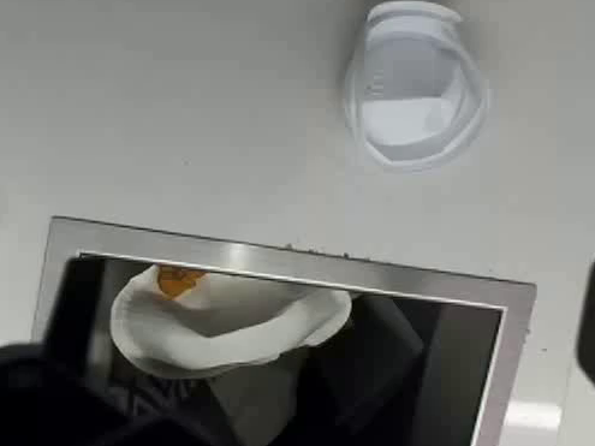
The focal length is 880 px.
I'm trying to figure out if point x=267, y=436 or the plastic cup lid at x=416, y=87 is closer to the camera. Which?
That's the plastic cup lid at x=416, y=87.

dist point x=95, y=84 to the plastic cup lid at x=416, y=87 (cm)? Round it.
I get 17 centimetres.

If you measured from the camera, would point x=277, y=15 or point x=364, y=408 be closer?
Point x=277, y=15 is closest.

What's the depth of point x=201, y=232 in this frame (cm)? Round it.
The depth is 49 centimetres.

